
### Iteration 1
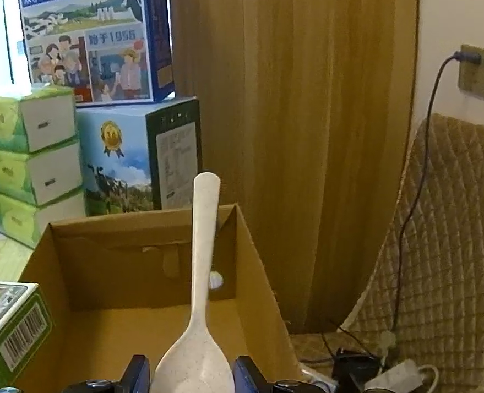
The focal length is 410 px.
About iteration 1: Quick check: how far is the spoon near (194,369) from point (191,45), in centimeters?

66 centimeters.


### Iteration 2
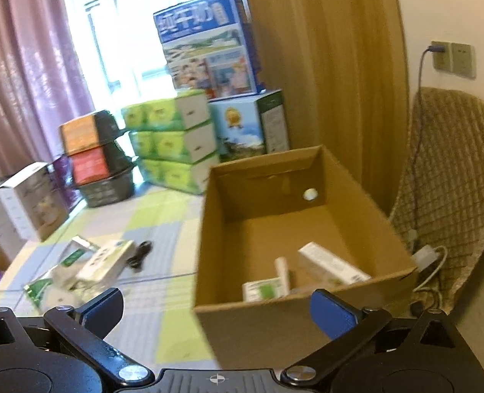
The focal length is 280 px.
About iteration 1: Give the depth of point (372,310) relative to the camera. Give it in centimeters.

87 centimeters.

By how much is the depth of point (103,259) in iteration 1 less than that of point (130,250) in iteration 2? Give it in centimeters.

9 centimeters.

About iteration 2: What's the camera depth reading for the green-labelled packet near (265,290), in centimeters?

37 centimeters.

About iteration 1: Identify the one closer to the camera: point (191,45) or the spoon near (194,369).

The spoon near (194,369).

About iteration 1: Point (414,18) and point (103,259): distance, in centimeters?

77 centimeters.

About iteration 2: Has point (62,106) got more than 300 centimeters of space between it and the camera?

No.

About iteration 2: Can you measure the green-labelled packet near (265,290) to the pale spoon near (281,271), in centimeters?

4 centimeters.

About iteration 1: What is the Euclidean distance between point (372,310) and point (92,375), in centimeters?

67 centimeters.

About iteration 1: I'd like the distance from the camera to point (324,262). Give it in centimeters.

96 centimeters.

